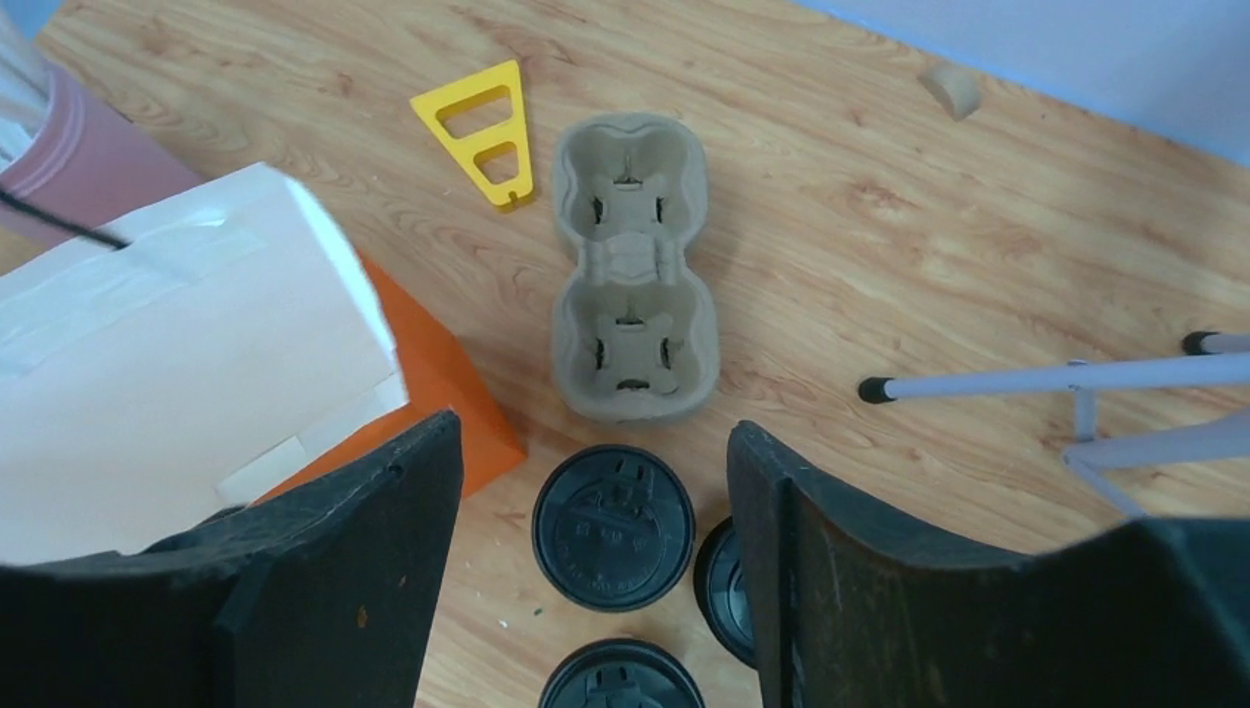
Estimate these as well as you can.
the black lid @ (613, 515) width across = 0.09 meters.
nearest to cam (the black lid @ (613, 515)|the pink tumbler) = The black lid.
